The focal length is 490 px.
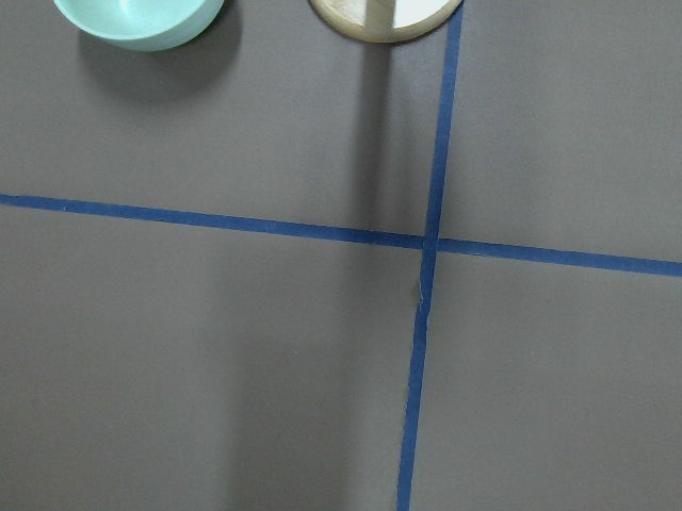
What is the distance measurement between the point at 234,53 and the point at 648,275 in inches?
13.68

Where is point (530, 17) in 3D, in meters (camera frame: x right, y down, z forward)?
(0.140, -0.176, 0.366)

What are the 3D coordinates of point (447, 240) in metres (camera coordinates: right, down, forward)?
(0.077, -0.010, 0.360)

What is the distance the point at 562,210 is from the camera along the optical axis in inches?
13.94

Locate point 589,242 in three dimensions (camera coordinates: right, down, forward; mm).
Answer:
(176, -8, 351)

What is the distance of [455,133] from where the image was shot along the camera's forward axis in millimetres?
365

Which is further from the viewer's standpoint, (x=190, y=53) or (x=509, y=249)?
(x=190, y=53)

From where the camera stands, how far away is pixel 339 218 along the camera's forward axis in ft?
1.21

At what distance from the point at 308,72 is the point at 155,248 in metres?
0.18

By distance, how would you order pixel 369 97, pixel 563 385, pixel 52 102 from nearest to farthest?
pixel 563 385 < pixel 369 97 < pixel 52 102

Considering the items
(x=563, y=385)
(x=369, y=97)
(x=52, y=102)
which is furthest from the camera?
(x=52, y=102)

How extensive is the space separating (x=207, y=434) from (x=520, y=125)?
0.33 metres

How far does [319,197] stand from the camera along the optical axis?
1.219 feet

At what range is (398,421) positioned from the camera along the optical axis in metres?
0.35

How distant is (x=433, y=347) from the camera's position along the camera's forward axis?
0.36 meters

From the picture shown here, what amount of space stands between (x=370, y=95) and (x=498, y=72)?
0.314ft

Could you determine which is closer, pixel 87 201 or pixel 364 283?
pixel 364 283

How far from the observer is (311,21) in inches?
15.05

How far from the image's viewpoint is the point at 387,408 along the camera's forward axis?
35.6 centimetres

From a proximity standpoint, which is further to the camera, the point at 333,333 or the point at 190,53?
the point at 190,53

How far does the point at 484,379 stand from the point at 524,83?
218mm

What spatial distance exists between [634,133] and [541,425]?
0.22 m

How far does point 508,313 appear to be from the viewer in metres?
0.35
